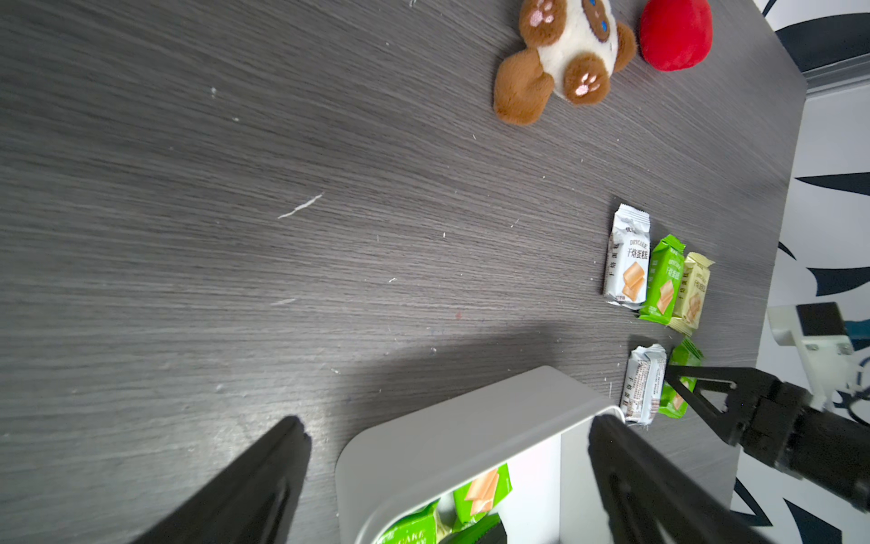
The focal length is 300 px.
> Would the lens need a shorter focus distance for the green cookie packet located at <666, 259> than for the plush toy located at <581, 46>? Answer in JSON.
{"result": "no"}
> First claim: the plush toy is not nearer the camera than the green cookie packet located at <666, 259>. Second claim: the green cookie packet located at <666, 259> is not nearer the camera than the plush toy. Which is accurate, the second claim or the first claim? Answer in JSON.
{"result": "the second claim"}
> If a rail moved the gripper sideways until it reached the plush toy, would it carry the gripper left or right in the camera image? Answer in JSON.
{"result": "right"}
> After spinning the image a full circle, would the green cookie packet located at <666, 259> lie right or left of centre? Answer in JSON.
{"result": "right"}
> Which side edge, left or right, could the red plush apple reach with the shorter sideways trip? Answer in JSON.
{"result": "right"}
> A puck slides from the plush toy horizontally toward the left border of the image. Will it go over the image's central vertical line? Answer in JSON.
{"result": "yes"}
